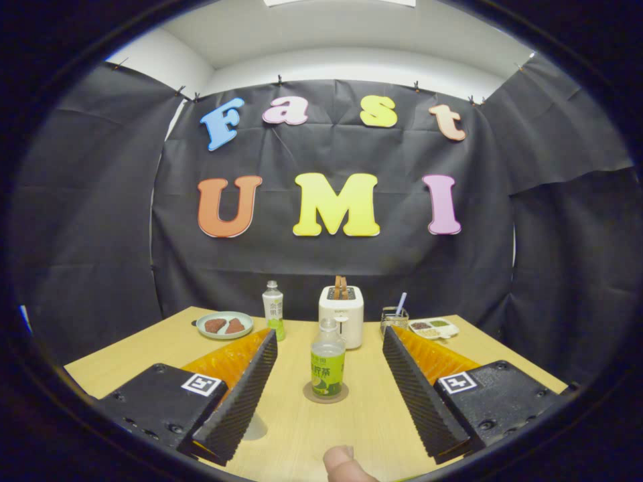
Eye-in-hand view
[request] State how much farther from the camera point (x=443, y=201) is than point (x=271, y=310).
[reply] 24.1 centimetres.
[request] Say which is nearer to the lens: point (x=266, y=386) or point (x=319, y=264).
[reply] Point (x=266, y=386).
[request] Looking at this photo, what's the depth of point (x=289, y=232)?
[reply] 84.9 centimetres.
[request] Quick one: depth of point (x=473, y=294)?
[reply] 78.3 centimetres.
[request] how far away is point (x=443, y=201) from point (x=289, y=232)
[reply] 67.1 centimetres.
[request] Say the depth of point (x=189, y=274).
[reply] 83.4 centimetres.
